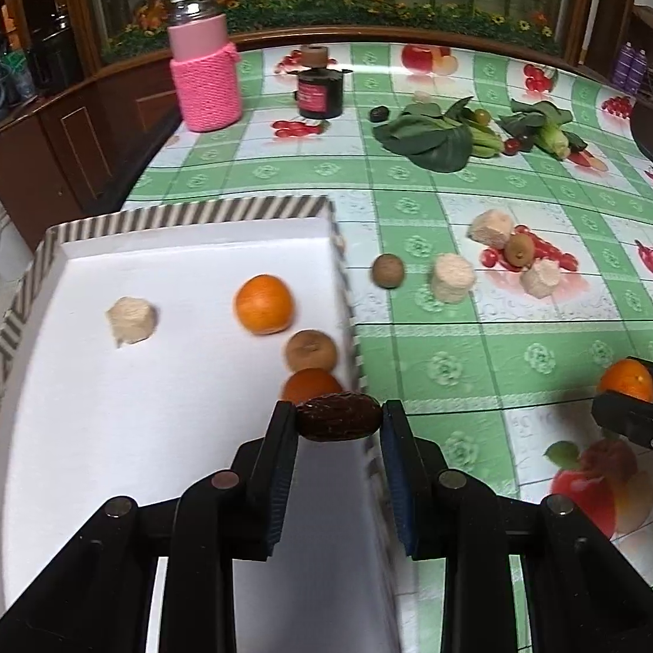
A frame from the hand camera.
Ignore everything else; how wide is the orange at (265,300), in centimeters? Number only. Answer: 3.2
So how far is the beige chunk at (131,318) from the kiwi at (311,347), in centimeters? Number only. Answer: 11.2
Looking at this photo, what's the depth of the beige chunk at (131,318), in centimeters? Number only. Answer: 19.2
